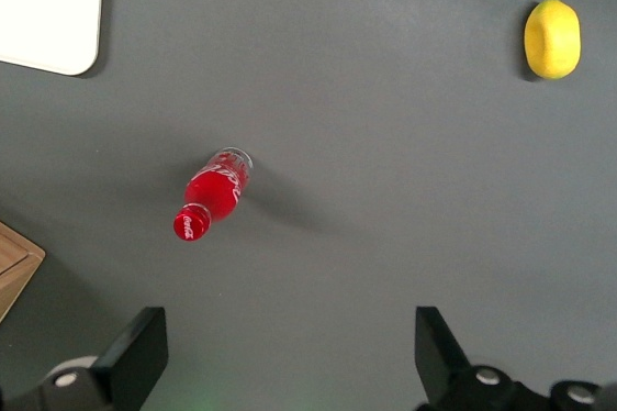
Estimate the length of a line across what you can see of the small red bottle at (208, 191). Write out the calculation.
Real size ≈ 5.0 cm
Edge pixels: (193, 177), (230, 211)
Size in pixels = √((230 - 193)² + (211 - 177)²) = 50 px
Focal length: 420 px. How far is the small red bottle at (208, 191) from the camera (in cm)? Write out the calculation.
Depth = focal length × real size / size in pixels = 420 × 5.0 / 50 = 42.0 cm
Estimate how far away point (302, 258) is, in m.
0.576
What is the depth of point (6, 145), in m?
0.535
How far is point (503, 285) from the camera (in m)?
0.585
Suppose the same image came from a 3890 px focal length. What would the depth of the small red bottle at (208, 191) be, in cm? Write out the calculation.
Depth = focal length × real size / size in pixels = 3890 × 5.0 / 50 = 389.0 cm
